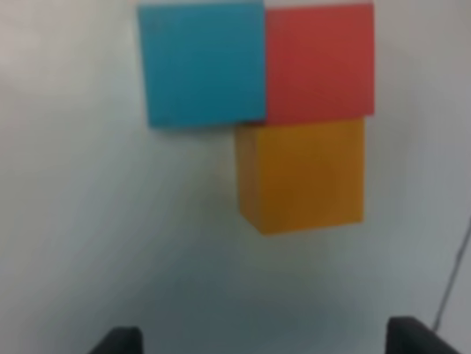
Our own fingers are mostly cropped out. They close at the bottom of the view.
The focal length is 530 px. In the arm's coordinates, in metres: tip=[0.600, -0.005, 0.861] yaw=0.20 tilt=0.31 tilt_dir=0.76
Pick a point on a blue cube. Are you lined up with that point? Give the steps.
Blue cube: at (203, 62)
Spot straight below the gripper: (179, 229)
Gap right in the image ~ 0.002 m
Gap up in the image ~ 0.066 m
Image right, in the arm's axes = (cos(yaw), sin(yaw)) = (cos(0.20), sin(0.20)) = (0.980, 0.199)
Image up, in the arm's axes = (-sin(yaw), cos(yaw)) = (-0.199, 0.980)
Move = gap right * image right + gap up * image up = 0.002 * (0.980, 0.199) + 0.066 * (-0.199, 0.980) = (-0.011, 0.065) m
New position = tip + move = (0.600, -0.005) + (-0.011, 0.065) = (0.589, 0.060) m
Length of the move = sqrt((-0.011)**2 + 0.065**2) = 0.066 m
Lined up (within 0.02 m)? 0.066 >= 0.02, so no
